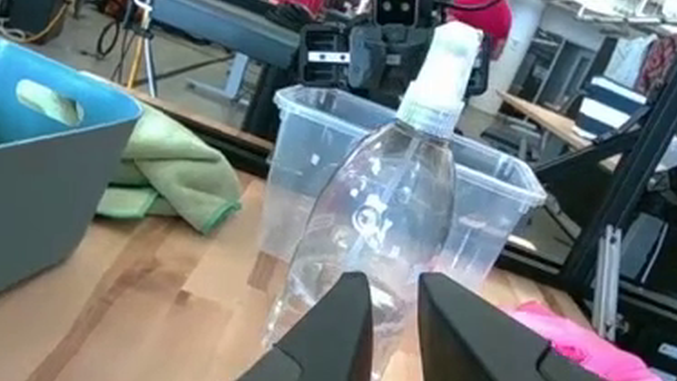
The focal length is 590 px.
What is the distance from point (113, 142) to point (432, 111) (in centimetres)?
21.3

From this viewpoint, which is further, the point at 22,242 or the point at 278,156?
the point at 278,156

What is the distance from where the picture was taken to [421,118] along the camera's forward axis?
31.3 centimetres

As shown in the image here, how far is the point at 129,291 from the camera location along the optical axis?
425 millimetres

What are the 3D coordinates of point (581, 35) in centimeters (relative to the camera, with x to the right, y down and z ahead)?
(206.7, -131.9, 497.2)

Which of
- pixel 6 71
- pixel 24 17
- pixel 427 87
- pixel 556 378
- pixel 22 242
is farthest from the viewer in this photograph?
pixel 24 17

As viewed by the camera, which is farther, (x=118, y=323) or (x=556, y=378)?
(x=118, y=323)

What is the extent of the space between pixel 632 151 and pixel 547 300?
218 mm

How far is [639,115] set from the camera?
2.438 ft

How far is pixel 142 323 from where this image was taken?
397 millimetres

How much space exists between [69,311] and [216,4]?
2.896 ft

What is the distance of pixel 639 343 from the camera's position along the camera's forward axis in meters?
0.81

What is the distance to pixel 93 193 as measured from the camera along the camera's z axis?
15.83 inches

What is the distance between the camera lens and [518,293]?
73.3 cm

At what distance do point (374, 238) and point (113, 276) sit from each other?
23.2cm

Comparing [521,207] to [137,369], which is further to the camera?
[521,207]

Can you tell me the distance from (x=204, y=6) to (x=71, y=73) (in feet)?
2.27

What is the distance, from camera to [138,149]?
53.5 cm

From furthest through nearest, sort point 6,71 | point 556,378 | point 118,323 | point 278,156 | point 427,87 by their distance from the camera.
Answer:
point 278,156 > point 6,71 > point 118,323 > point 427,87 > point 556,378

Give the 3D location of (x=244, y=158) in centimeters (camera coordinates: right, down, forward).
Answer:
(-12.2, -4.1, 76.5)

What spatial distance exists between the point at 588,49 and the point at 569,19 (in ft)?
1.05

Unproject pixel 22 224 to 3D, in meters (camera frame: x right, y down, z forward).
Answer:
(-0.182, 0.019, 0.339)

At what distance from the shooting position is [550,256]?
849mm
